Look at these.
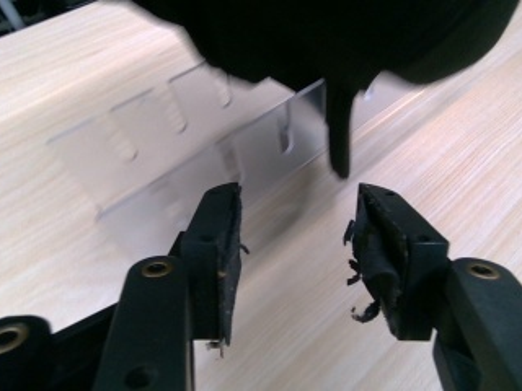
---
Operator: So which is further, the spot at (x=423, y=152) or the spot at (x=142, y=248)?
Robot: The spot at (x=423, y=152)
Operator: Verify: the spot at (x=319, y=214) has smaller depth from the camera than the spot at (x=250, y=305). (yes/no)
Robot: No
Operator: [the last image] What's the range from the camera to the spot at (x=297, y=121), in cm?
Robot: 21.1 cm
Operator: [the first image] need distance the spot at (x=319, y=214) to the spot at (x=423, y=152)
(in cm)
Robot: 9.5 cm
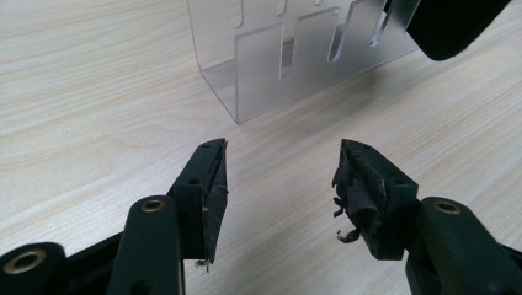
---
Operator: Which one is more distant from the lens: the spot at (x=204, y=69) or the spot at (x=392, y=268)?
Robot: The spot at (x=204, y=69)
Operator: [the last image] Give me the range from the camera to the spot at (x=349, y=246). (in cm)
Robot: 14.2 cm
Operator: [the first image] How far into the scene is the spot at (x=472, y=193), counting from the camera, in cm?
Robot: 23.1 cm
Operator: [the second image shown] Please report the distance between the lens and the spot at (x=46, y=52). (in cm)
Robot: 21.7 cm
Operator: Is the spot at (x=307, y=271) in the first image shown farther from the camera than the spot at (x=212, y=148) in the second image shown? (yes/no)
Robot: Yes
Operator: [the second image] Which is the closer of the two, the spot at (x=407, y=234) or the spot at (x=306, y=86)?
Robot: The spot at (x=407, y=234)
